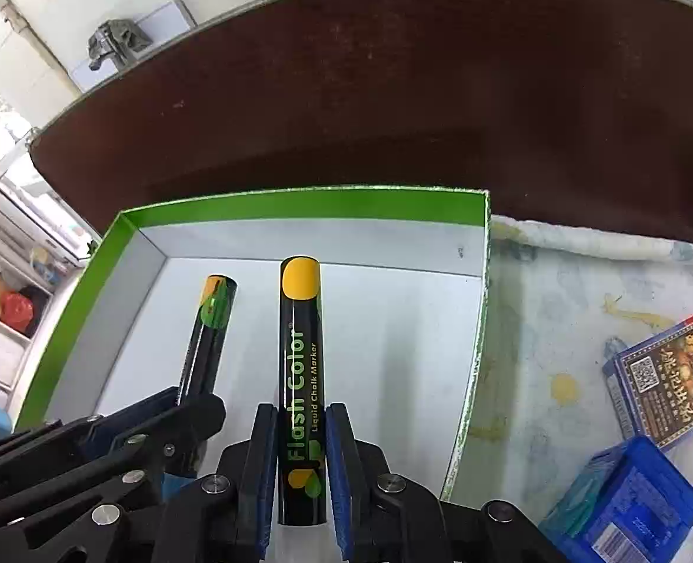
Question: hey which is further back, the white-capped marker at pixel x=299, y=383 or the patterned cloth at pixel x=549, y=342
(1) the patterned cloth (2) the white-capped marker
Answer: (1)

Question: How much distance lies between the blue-capped marker at pixel x=208, y=336 and the white-capped marker at pixel x=299, y=383, point to point?
(1) 68mm (2) 42mm
Answer: (1)

Question: Which one's nearer, the blue-capped marker at pixel x=208, y=336 or the green box at pixel x=302, y=201?
(1) the blue-capped marker (2) the green box
Answer: (1)

Question: Estimate depth: the surface at x=462, y=309.
(1) 402mm (2) 196mm
Answer: (2)

Question: Distance of the surface at x=84, y=333 from the lens?
(1) 43mm (2) 75mm (3) 130mm (4) 225mm
Answer: (4)

Question: So how far away from us is the surface at x=340, y=361 in this picture?
(1) 349mm (2) 114mm (3) 200mm
Answer: (3)

